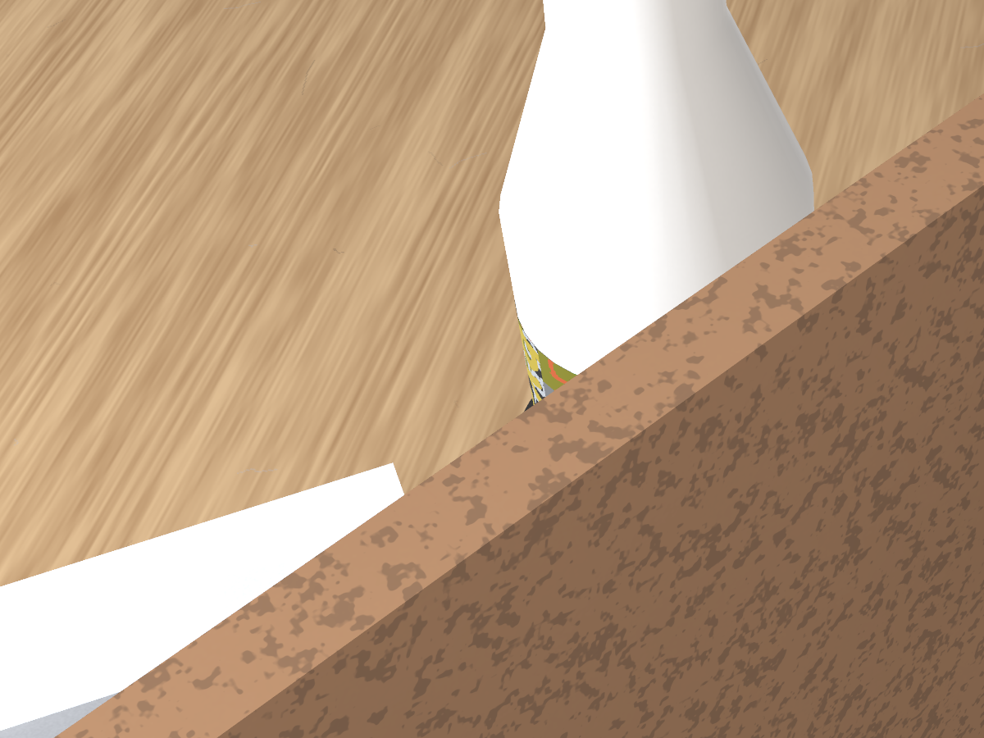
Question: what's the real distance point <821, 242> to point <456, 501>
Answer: 5.4 cm

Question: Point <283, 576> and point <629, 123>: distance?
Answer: 16.8 cm

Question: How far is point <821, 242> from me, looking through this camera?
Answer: 20.9 cm

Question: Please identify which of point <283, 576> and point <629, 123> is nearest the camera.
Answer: point <629, 123>

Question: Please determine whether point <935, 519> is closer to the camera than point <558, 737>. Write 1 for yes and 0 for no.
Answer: 0

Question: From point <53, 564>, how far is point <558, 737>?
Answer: 30.6 cm

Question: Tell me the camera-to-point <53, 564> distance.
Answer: 49.1 cm

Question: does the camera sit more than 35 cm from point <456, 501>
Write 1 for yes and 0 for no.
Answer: 0

